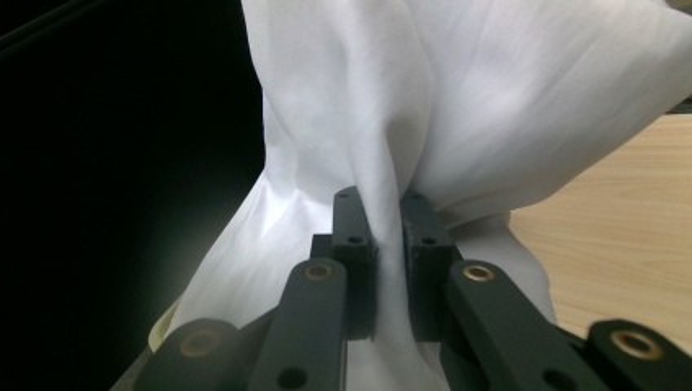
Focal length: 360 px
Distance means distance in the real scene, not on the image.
the spot at (648, 212) → the spot at (612, 285) length:
3.1 inches
the spot at (630, 173) → the spot at (666, 250) length:
3.4 inches
the spot at (660, 201) → the spot at (640, 186) length:
0.8 inches
camera depth of the spot at (666, 250):
10.4 inches
the spot at (640, 186) depth value:
12.1 inches
depth to the spot at (630, 173):
12.7 inches
